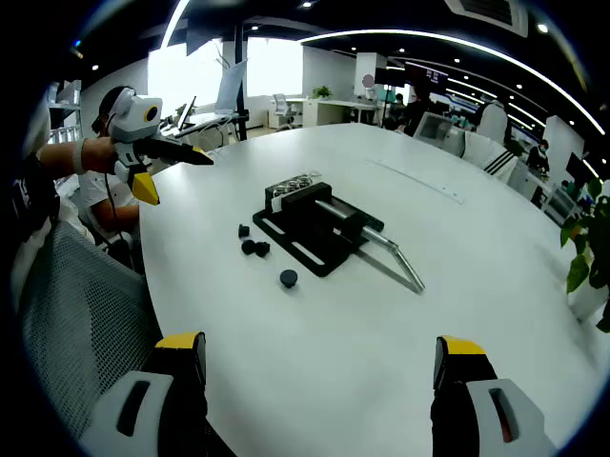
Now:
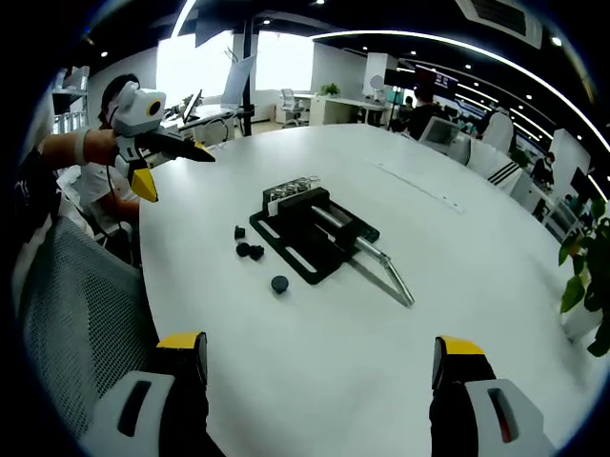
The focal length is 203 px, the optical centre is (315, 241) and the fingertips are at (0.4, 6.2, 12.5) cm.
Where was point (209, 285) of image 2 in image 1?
[214, 284]
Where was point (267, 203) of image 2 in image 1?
[270, 199]
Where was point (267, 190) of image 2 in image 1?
[269, 188]
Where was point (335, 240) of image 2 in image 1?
[340, 232]
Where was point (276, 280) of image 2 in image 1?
[285, 274]
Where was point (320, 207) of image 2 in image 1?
[323, 200]
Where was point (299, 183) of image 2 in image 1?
[301, 179]
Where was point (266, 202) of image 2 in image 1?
[269, 199]
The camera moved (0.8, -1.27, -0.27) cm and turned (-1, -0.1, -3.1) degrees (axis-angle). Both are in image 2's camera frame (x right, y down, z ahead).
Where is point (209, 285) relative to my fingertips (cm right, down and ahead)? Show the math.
Match in image 1: (214, 284)
Lens distortion: too large to triangulate
Estimated depth ≈ 21.1 cm
Right of the camera ≈ -12.4 cm
Down from the camera ≈ 5.1 cm
Offset = (right, down, depth) - fingertips = (-12.4, 5.1, 21.1) - (0.4, 6.2, 12.5) = (-12.8, -1.1, 8.6) cm
Between the fingers? no
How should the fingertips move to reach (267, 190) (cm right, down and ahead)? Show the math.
Match in image 1: (269, 188)
Lens distortion: small
With the camera's turn undone = (269, 188) rotated by (1, 0.1, 3.1) degrees = (272, 182)
Parallax in y = 182 - 190 = -8 px, too small to triangulate
Estimated depth ≈ 28.9 cm
Right of the camera ≈ -7.1 cm
Down from the camera ≈ -7.5 cm
Offset = (right, down, depth) - fingertips = (-7.1, -7.5, 28.9) - (0.4, 6.2, 12.5) = (-7.5, -13.7, 16.4) cm
Between the fingers? no
